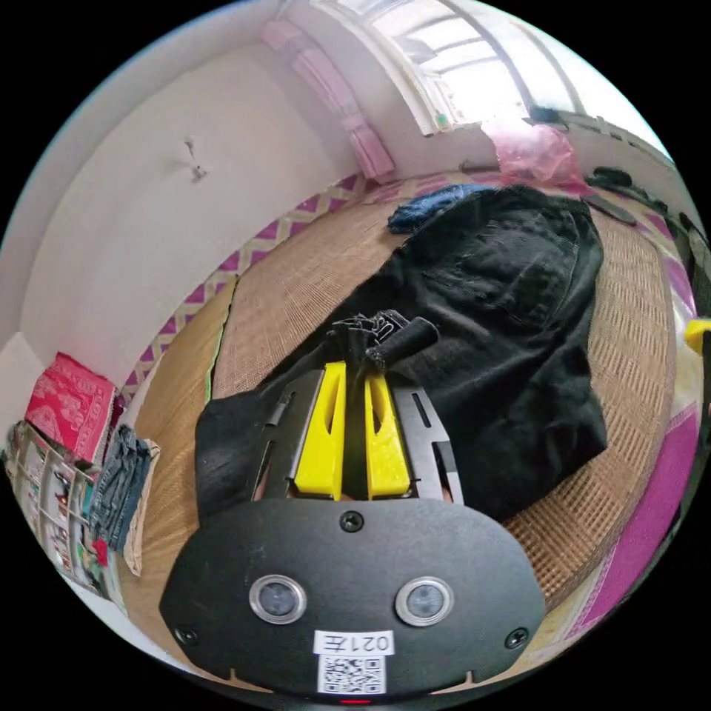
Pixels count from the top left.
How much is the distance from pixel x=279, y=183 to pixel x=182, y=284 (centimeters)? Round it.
131 centimeters

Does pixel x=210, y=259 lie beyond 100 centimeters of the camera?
yes

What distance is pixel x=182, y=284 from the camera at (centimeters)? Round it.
147 centimeters

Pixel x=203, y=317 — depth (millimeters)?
1387 millimeters

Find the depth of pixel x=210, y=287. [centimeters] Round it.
166 centimeters

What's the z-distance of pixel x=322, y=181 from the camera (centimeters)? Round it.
157 centimeters

